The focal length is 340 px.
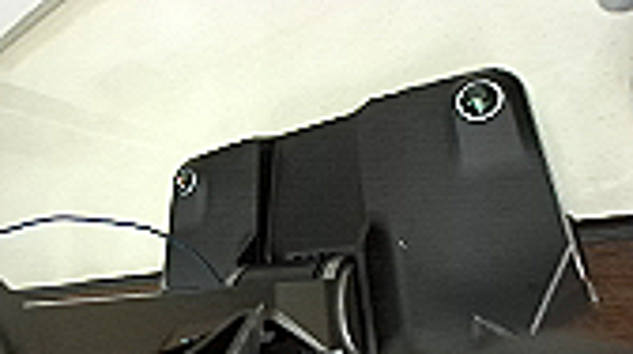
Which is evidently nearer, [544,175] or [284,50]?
[544,175]

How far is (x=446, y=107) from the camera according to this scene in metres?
0.47

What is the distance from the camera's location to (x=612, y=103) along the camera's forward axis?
610 millimetres

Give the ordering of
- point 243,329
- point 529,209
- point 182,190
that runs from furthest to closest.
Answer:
1. point 182,190
2. point 529,209
3. point 243,329

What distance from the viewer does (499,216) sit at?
0.41 metres

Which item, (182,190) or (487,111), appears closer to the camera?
(487,111)

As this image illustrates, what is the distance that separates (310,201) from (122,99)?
1.09m

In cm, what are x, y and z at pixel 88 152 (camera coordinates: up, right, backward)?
(9.7, -90.6, -135.7)

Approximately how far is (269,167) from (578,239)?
0.46m

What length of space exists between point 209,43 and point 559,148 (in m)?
1.01

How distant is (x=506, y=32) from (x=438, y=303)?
602 mm

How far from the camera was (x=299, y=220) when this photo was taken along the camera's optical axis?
1.869ft

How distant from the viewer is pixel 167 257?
652mm

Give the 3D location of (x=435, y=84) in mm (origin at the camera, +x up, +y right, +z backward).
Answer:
(130, 167, -478)

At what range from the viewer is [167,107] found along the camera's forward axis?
3.838 ft

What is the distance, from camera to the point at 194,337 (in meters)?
0.25

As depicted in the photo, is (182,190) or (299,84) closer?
(182,190)

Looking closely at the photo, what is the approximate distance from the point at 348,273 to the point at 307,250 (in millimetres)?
135

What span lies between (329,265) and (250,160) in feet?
0.93

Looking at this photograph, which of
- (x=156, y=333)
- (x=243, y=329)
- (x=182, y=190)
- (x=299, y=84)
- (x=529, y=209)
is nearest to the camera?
(x=243, y=329)

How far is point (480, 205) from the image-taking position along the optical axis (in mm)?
424

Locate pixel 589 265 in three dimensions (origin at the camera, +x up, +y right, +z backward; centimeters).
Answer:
(-10.0, 30.8, -38.2)

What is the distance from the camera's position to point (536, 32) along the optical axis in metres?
0.69
